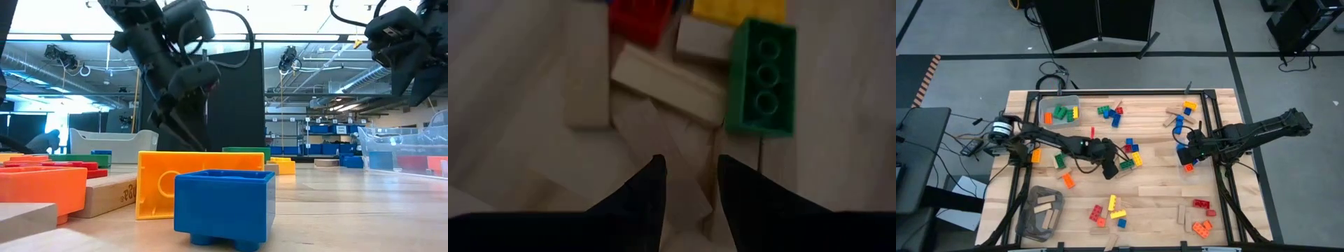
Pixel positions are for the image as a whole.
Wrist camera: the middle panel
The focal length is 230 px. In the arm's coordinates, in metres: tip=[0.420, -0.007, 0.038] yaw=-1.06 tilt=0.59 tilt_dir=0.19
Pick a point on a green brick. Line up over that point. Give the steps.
Green brick: at (763, 77)
Spot straight below the gripper: (682, 169)
Offset right in the picture ≈ 0.042 m
Offset up in the picture ≈ 0.050 m
Picture right, in the arm's axes = (cos(yaw), sin(yaw)) = (cos(-1.06), sin(-1.06)) = (0.489, -0.872)
Picture up, in the arm's axes = (-sin(yaw), cos(yaw)) = (0.872, 0.489)
Move = offset right × picture right + offset up × picture up = 0.042 × (0.489, -0.872) + 0.050 × (0.872, 0.489) = (0.064, -0.012) m
New position = tip + move = (0.420, -0.007) + (0.064, -0.012) = (0.484, -0.019) m
Distance to move = √(0.064² + (-0.012)²) = 0.065 m
Lined up to begin with (within 0.02 m)? 0.065 ≥ 0.02, so no
